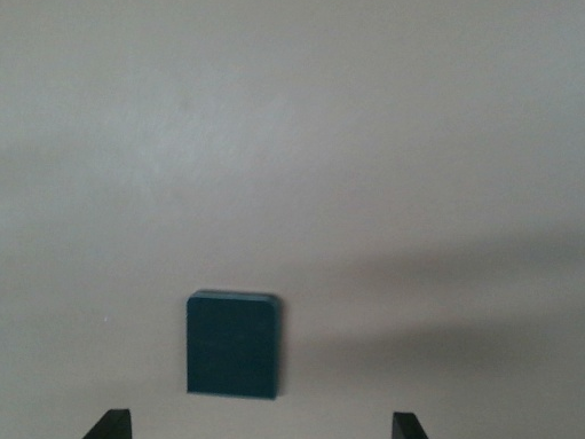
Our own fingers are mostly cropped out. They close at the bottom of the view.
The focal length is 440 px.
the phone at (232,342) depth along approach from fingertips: 0.178 m
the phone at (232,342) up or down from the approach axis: down
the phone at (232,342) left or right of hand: left
